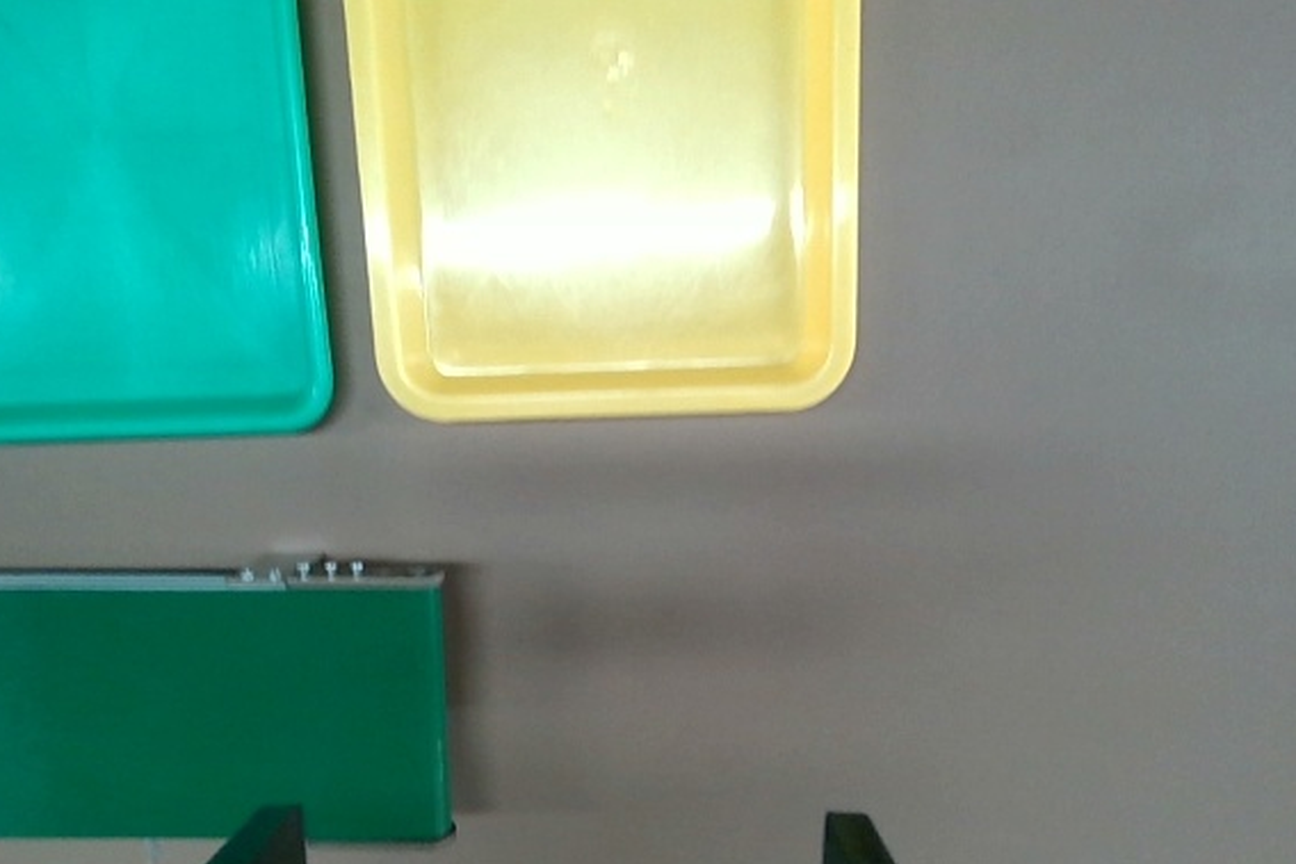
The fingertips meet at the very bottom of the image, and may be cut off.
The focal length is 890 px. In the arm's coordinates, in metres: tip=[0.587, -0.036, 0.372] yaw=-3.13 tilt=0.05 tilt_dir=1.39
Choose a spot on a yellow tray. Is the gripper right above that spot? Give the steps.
Yellow tray: at (608, 149)
Where the gripper would land: (612, 509)
Offset right in the image ≈ 0.000 m
Offset up in the image ≈ 0.204 m
Image right, in the arm's axes = (cos(yaw), sin(yaw)) = (cos(-3.13), sin(-3.13)) = (-1.000, -0.012)
Image up, in the arm's axes = (-sin(yaw), cos(yaw)) = (0.012, -1.000)
Move = offset right × image right + offset up × image up = 0.000 × (-1.000, -0.012) + 0.204 × (0.012, -1.000) = (0.002, -0.204) m
New position = tip + move = (0.587, -0.036) + (0.002, -0.204) = (0.589, -0.240) m
Length of the move = √(0.002² + (-0.204)²) = 0.204 m
Lined up (within 0.02 m)? 0.204 ≥ 0.02, so no
